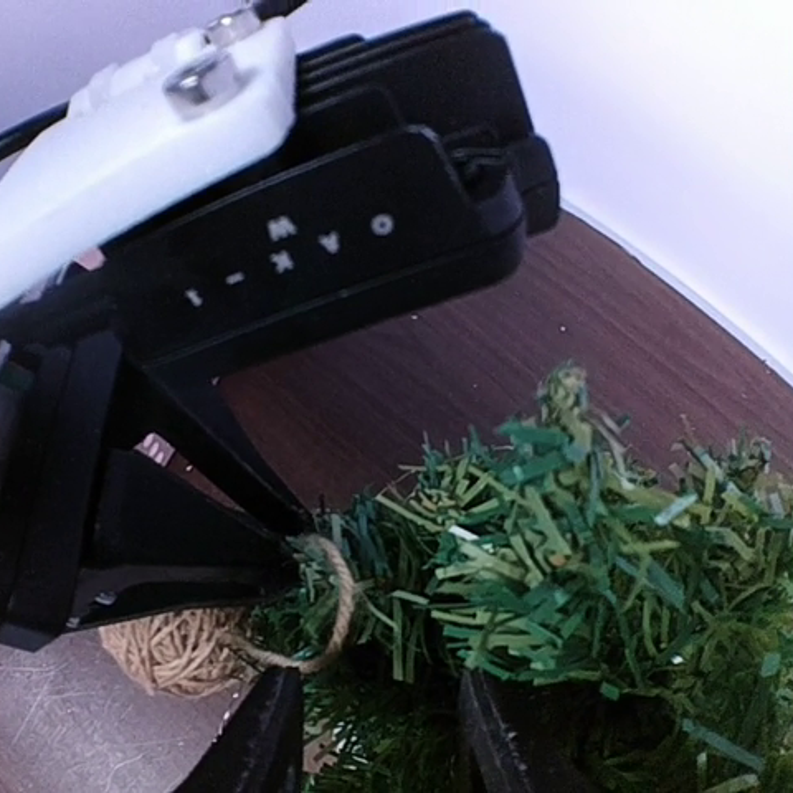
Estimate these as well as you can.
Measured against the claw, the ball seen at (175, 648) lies left.
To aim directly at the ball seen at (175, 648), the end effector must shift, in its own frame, down.
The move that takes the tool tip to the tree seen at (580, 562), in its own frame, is 26mm to the right, 38mm up and 8mm back.
